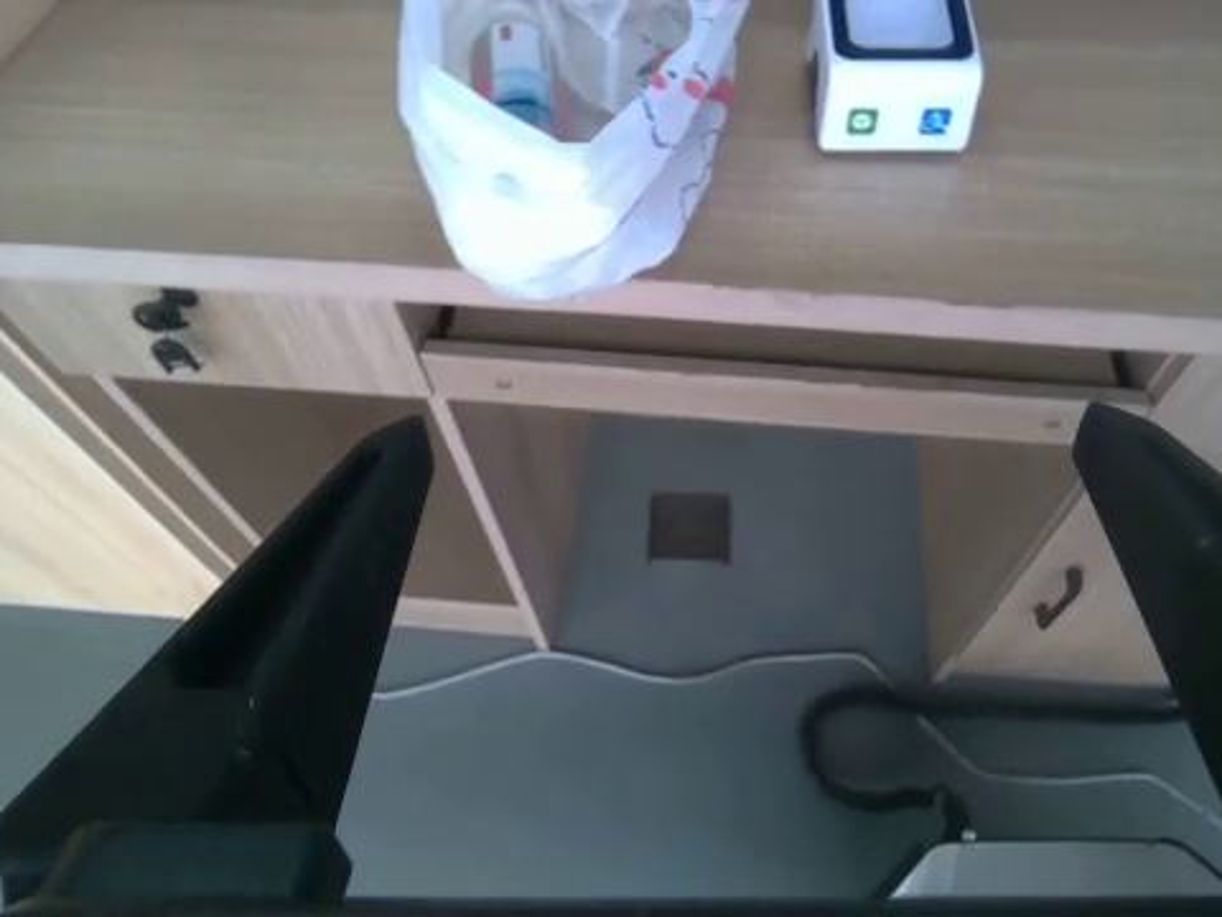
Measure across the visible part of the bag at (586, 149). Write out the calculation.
Physical span ≈ 16.6 cm
Opposite edges: (416, 149), (714, 149)
Span in pixels = 714 - 416 = 298 px
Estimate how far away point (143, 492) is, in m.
0.807
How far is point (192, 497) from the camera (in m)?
0.861
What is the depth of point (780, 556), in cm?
119.4
